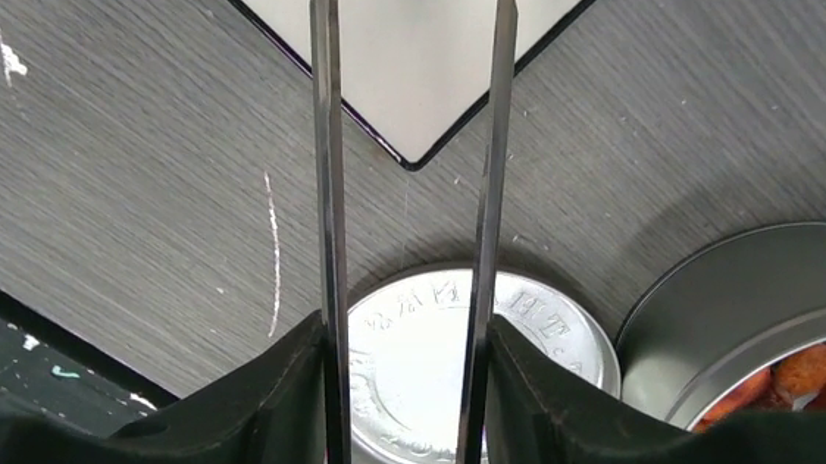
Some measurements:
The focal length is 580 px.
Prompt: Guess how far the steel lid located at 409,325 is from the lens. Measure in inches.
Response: From where the picture was taken, the steel lid located at 409,325 is about 10.0 inches away.

